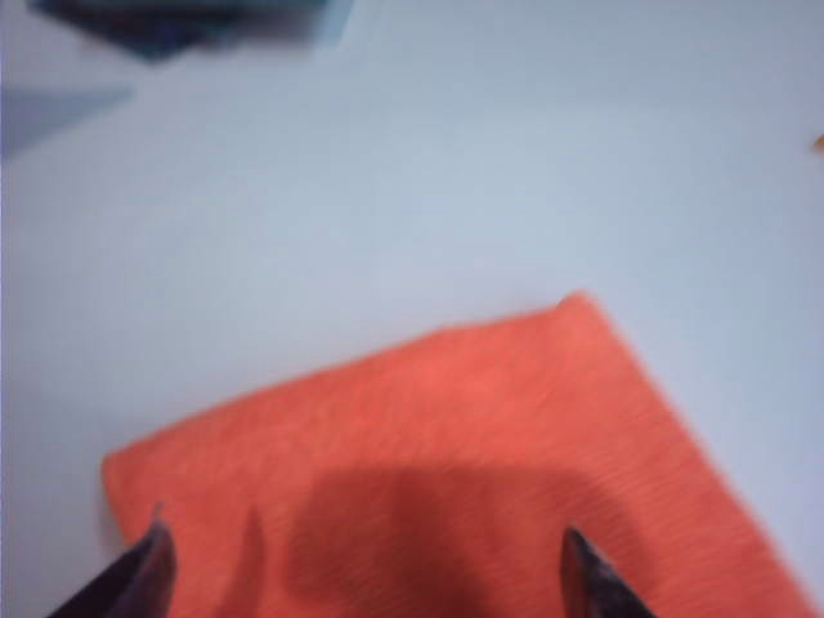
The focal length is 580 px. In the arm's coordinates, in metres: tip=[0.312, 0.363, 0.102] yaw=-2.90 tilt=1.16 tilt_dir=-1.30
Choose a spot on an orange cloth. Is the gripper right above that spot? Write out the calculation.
Orange cloth: at (407, 482)
Spot straight below the gripper: (391, 589)
Gap right in the image ≈ 0.003 m
Gap up in the image ≈ 0.023 m
Image right, in the arm's axes = (cos(yaw), sin(yaw)) = (cos(-2.90), sin(-2.90)) = (-0.971, -0.239)
Image up, in the arm's axes = (-sin(yaw), cos(yaw)) = (0.239, -0.971)
Move = gap right · image right + gap up · image up = 0.003 · (-0.971, -0.239) + 0.023 · (0.239, -0.971) = (0.003, -0.023) m
Goal = tip + move = (0.312, 0.363) + (0.003, -0.023) = (0.315, 0.340) m
Length of the move = √(0.003² + (-0.023)²) = 0.023 m
Lined up (within 0.02 m)? 0.023 ≥ 0.02, so no
